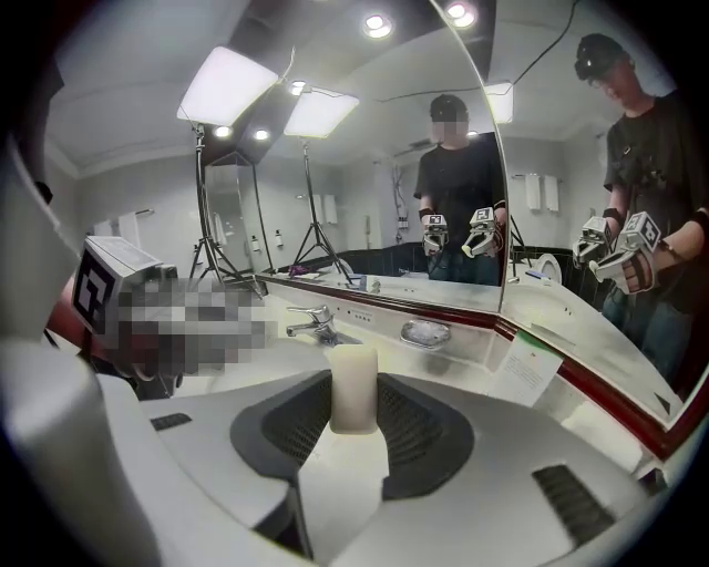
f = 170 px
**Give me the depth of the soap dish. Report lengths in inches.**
The distance between the lens and the soap dish is 13.8 inches.

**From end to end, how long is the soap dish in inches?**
At its longest, the soap dish measures roughly 4.2 inches.

